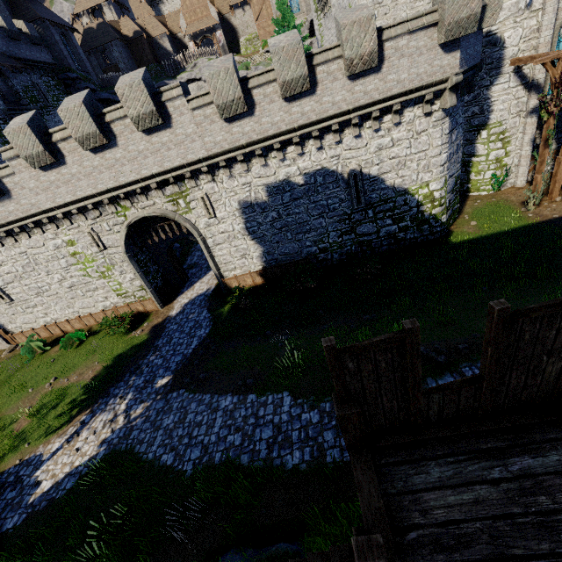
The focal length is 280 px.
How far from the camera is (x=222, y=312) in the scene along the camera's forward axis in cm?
1761

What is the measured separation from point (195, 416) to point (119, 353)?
875 centimetres

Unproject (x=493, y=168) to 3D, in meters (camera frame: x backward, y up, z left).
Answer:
(-19.30, 7.75, -14.62)

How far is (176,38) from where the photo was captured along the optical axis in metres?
49.3

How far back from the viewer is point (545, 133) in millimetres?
15078

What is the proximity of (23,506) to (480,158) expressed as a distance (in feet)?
99.5

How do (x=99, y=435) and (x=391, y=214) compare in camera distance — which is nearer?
(x=99, y=435)

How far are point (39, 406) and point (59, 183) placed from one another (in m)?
12.1

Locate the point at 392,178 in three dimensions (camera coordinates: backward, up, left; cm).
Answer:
(-1564, 569, -618)

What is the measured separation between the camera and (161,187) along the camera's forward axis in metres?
15.7

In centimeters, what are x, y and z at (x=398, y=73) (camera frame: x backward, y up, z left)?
(-1267, 937, -529)

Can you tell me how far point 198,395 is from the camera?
12211 millimetres

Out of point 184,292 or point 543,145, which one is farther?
point 184,292

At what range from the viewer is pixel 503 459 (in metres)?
3.79

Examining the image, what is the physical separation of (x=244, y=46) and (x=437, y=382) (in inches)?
2334

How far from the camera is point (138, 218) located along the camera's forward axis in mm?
16375

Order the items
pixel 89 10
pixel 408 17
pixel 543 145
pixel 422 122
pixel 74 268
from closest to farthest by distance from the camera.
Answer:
pixel 408 17, pixel 422 122, pixel 543 145, pixel 74 268, pixel 89 10

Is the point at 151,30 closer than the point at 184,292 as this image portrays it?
No

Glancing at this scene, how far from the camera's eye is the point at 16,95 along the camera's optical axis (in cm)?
2773

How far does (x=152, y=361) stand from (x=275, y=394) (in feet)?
28.7

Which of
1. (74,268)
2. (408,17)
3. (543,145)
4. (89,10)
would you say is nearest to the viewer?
(408,17)

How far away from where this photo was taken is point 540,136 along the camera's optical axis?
18.3 meters

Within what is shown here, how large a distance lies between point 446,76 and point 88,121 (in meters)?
16.5
